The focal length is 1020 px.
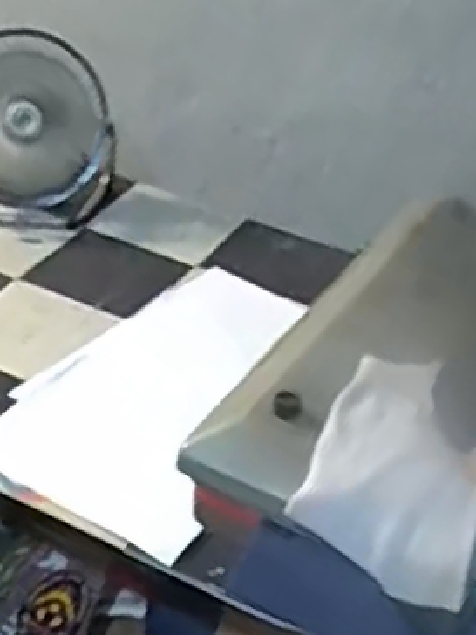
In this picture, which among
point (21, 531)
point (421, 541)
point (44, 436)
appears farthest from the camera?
point (21, 531)

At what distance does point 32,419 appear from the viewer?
2.957 feet

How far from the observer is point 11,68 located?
1162 millimetres

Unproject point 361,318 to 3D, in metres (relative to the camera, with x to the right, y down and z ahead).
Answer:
(0.081, 0.002, 0.690)

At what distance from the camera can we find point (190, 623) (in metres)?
1.196

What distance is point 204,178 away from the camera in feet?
4.262

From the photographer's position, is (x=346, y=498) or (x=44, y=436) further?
(x=44, y=436)

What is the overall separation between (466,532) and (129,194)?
0.808 meters

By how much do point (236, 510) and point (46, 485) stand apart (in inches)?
12.74

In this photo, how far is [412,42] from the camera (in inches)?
46.30

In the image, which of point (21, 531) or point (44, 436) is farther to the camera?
point (21, 531)

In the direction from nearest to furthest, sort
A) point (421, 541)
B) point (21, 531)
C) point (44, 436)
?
1. point (421, 541)
2. point (44, 436)
3. point (21, 531)

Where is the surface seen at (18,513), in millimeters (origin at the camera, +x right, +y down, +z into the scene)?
(-274, 244, 1236)

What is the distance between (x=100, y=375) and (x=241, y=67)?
1.547 ft

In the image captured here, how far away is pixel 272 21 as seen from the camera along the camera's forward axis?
1.204m

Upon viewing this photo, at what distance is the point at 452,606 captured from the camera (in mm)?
527

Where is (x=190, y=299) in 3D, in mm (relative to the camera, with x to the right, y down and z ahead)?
(-48, -17, 1039)

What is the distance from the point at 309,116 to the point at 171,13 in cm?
21.5

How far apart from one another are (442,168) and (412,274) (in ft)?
1.716

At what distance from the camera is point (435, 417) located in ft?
2.000

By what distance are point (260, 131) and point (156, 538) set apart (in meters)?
0.552

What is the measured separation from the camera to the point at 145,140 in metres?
1.343
